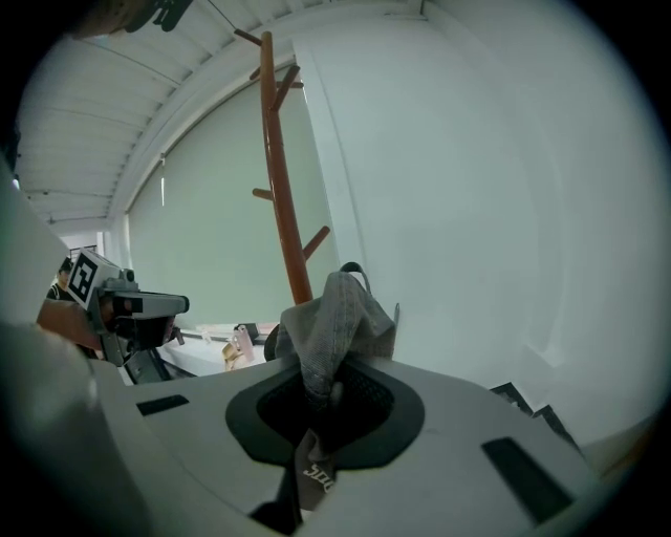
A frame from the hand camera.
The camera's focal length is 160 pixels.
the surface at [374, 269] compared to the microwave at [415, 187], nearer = not in frame
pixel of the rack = [280, 177]
